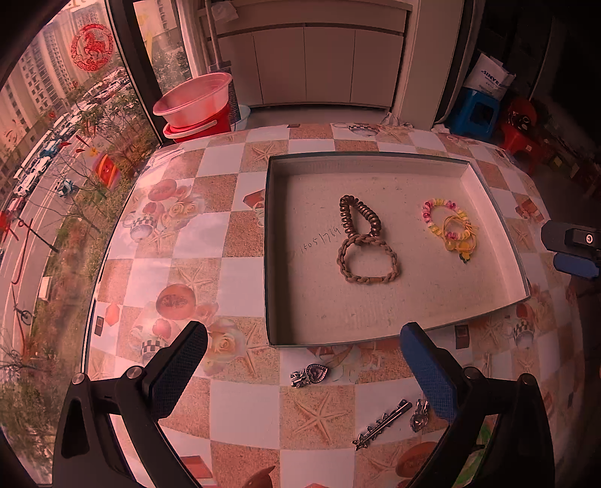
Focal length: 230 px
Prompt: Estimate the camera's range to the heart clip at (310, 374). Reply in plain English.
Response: 18.3 cm.

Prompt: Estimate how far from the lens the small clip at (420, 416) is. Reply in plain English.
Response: I'd estimate 15.5 cm.

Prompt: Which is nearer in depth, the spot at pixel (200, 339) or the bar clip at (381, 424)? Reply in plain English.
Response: The spot at pixel (200, 339) is closer to the camera.

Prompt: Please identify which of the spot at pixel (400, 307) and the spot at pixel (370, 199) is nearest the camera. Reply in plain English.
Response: The spot at pixel (400, 307), I think.

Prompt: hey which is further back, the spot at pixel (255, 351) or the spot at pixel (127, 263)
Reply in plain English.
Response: The spot at pixel (127, 263) is more distant.

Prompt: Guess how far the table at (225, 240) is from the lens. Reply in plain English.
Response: 25.1 cm, roughly.

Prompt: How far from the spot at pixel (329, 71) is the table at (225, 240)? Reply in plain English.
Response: It's about 140.7 cm.

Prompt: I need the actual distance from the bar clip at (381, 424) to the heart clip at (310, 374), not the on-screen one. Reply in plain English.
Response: Just about 8.3 cm.

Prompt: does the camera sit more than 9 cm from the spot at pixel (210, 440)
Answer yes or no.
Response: yes

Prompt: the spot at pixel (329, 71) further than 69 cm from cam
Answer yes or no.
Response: yes

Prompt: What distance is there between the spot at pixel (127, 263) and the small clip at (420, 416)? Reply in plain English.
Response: ~37.6 cm

